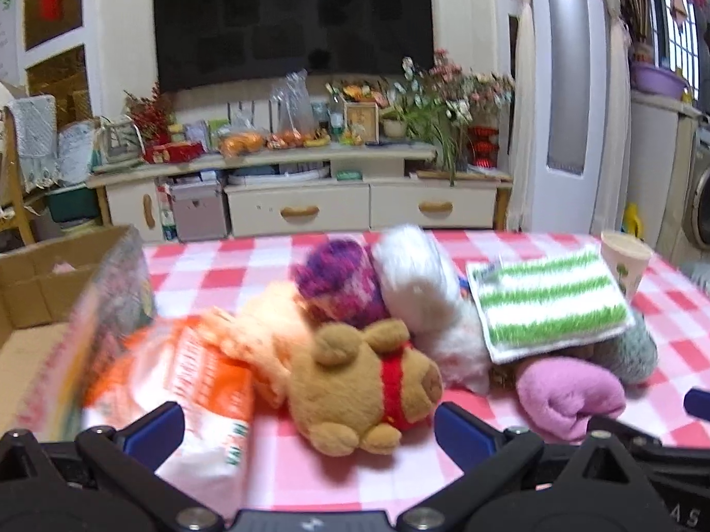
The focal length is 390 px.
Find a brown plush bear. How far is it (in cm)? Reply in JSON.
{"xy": [360, 387], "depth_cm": 22.2}
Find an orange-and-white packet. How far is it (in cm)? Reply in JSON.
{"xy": [165, 364], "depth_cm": 21.5}
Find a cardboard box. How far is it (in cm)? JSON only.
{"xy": [10, 350], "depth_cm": 34.8}
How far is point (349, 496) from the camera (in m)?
0.214
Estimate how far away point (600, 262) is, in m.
0.250
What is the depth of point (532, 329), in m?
0.244
